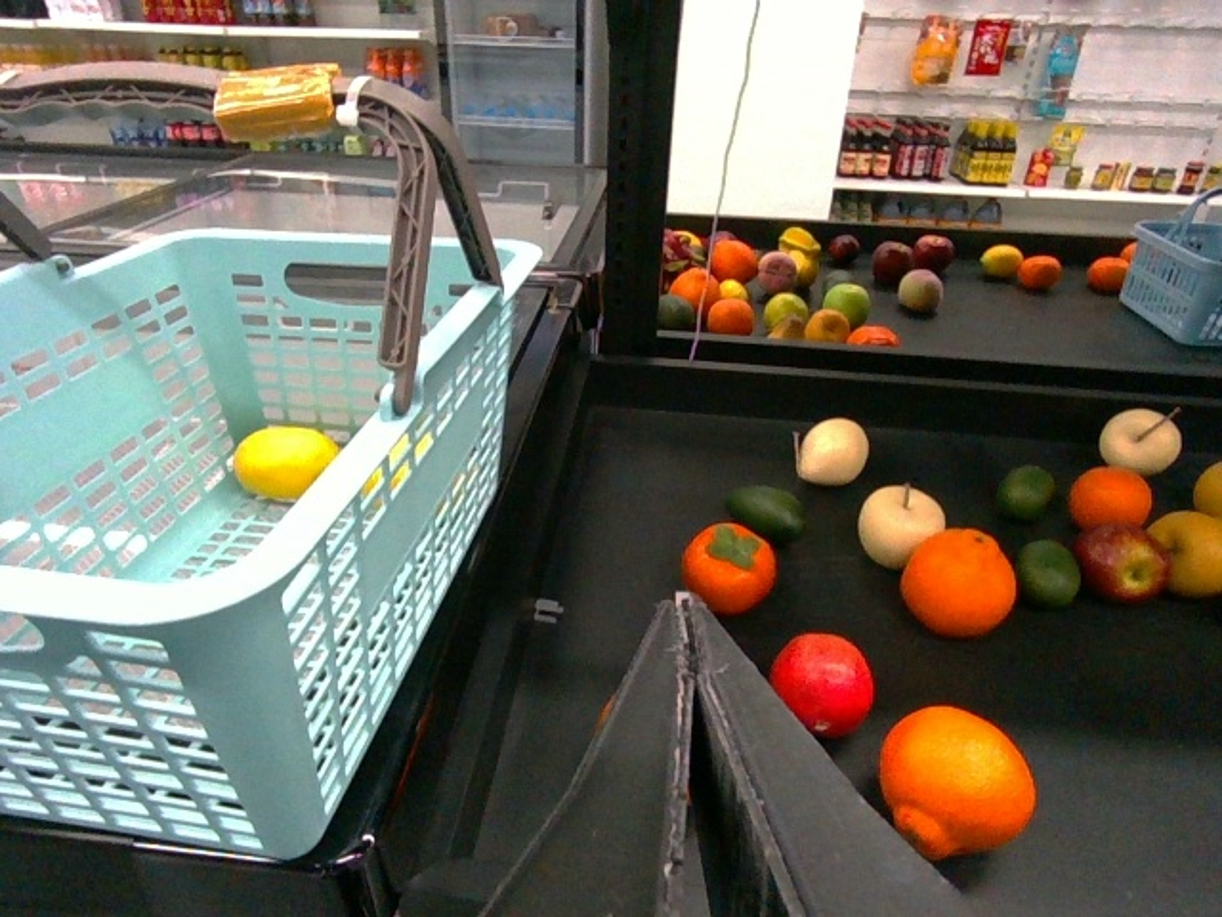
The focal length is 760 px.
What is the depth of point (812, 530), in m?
0.83
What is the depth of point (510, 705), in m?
0.60
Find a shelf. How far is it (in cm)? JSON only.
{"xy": [631, 191], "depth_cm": 93.7}
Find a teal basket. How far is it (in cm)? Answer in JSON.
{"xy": [289, 767], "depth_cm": 29.0}
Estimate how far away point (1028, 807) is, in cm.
49.1
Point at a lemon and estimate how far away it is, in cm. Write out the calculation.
Pixel: (283, 461)
Opposite edges: (248, 490), (312, 427)
Apparent span = √((312 − 248)² + (490 − 427)²) = 90 px
Actual span ≈ 6.5 cm
Distance from the camera = focal length × actual span / apparent span = 760 × 6.5 / 90 = 54.9 cm
